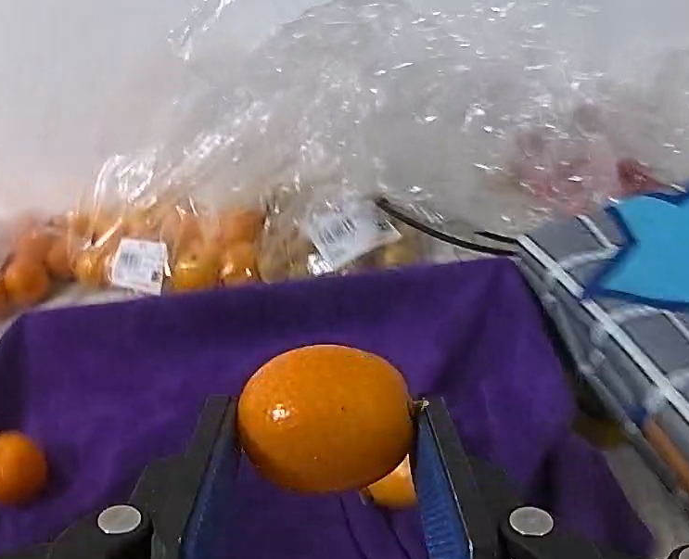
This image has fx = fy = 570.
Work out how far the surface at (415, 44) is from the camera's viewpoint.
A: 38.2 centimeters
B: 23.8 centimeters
A
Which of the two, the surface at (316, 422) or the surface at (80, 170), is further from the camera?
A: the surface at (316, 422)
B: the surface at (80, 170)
B
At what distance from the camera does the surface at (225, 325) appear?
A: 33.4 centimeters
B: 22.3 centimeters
A
